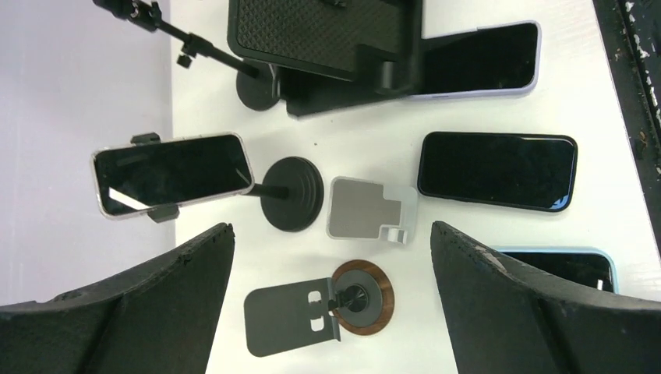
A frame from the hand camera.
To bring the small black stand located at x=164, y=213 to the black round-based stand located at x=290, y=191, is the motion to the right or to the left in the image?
right
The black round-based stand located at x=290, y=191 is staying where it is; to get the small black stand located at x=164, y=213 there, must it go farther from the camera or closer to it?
farther
